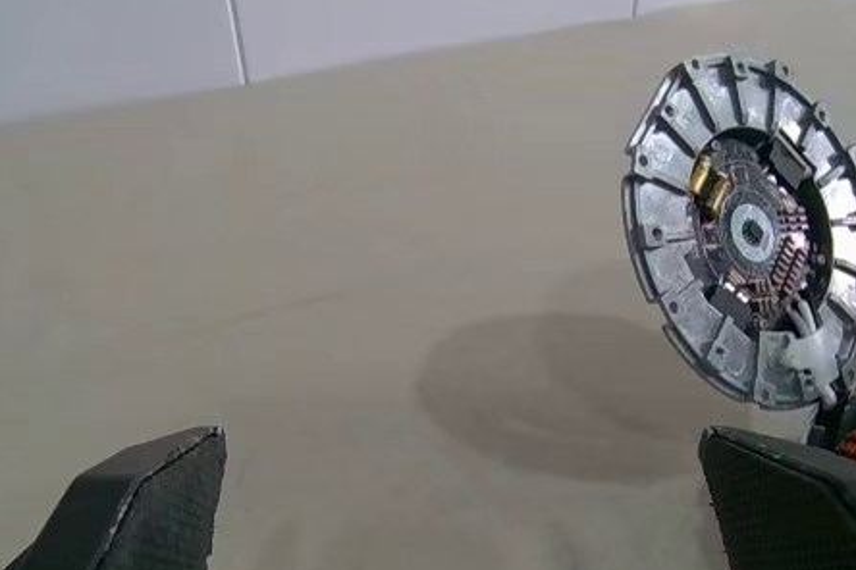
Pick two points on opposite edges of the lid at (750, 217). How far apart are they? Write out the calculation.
True size ≈ 9.1 cm
Edges: (717, 57), (790, 407)
Size in the image = √((790 − 717)² + (407 − 57)²) = 358 px
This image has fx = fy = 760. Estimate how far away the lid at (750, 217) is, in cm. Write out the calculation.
Distance = focal length × true size / size in the image = 760 × 9.1 / 358 = 19.3 cm
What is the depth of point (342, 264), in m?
0.325
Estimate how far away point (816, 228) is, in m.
0.205
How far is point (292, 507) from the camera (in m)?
0.205
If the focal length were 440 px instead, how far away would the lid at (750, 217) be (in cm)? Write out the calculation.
Distance = focal length × true size / size in the image = 440 × 9.1 / 358 = 11.2 cm
